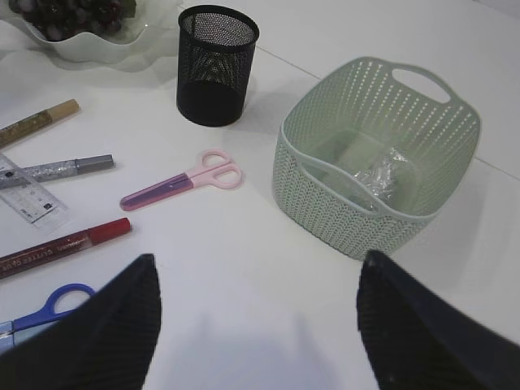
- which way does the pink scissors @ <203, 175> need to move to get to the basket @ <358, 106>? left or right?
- Right.
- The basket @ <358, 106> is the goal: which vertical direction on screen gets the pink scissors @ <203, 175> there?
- Up.
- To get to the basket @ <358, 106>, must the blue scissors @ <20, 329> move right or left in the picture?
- Right.
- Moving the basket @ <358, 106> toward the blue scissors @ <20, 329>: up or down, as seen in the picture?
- Down.
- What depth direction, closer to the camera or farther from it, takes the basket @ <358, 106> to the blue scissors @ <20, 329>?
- Closer.
